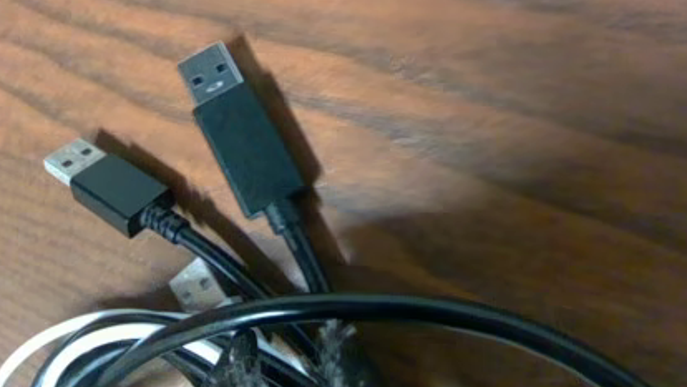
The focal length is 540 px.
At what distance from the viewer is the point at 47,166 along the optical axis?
135mm

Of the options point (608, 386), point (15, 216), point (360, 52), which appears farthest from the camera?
point (15, 216)

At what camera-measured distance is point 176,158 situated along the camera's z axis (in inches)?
5.11

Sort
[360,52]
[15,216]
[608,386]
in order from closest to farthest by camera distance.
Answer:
[608,386], [360,52], [15,216]

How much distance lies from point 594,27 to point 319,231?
0.209 feet

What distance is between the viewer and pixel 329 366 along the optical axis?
3.26 inches

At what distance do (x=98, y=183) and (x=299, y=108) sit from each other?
2.08 inches

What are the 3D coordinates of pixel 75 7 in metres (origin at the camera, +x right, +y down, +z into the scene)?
(-0.076, -0.053, 0.144)

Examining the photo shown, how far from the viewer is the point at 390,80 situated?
4.39 inches

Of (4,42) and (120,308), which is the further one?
(4,42)

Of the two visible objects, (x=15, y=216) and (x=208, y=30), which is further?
(x=15, y=216)

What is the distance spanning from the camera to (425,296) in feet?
0.326

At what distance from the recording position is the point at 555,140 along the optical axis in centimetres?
10.1

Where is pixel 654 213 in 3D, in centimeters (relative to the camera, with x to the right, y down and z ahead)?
(5.1, 0.3, 9.6)

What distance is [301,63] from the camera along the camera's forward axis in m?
0.119

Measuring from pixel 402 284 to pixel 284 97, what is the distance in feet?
0.157

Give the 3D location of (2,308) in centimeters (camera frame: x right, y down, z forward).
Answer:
(-10.3, 3.5, 15.1)

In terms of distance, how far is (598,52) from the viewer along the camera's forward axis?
9.9 centimetres

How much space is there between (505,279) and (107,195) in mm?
90

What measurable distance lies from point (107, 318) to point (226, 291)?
1.43 inches

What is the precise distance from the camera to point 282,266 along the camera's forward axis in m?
0.119

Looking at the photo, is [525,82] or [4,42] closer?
[525,82]
